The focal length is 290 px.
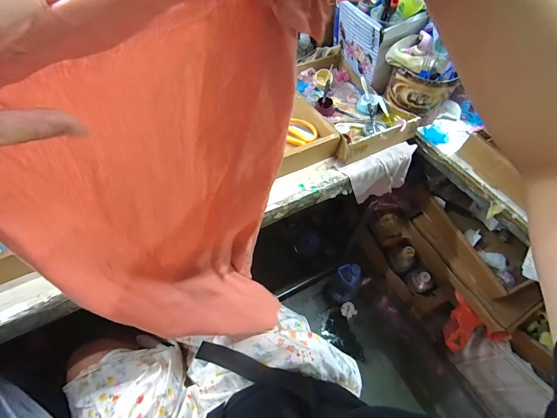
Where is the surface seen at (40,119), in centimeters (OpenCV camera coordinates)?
(-14.7, -5.5, 17.7)

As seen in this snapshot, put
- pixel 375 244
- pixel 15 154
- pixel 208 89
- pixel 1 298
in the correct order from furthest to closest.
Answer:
1. pixel 375 244
2. pixel 1 298
3. pixel 208 89
4. pixel 15 154

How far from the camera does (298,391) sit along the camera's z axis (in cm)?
39.6

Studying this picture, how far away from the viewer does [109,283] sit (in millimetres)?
319

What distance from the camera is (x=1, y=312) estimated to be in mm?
404

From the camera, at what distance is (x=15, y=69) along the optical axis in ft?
0.542

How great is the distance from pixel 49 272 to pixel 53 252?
0.69 inches

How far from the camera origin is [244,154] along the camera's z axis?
32.6 centimetres

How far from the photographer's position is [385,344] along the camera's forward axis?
1078 millimetres

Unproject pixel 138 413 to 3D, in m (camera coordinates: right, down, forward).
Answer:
(-0.210, 0.305, 0.437)

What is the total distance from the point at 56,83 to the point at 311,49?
712 millimetres

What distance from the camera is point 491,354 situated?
87.0cm

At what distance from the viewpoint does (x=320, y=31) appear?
218 mm

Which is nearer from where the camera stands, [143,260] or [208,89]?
[208,89]

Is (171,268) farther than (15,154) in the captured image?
Yes

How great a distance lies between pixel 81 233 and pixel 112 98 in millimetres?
130

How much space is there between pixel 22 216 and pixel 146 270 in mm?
172

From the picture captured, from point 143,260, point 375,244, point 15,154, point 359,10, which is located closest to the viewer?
point 15,154

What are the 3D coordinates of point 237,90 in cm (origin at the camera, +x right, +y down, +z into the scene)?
(-3.7, -10.8, 26.5)

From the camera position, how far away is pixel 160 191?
322mm

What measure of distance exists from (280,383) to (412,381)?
822mm

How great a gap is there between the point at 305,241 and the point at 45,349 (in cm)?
92.1

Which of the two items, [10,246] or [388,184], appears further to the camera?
[388,184]
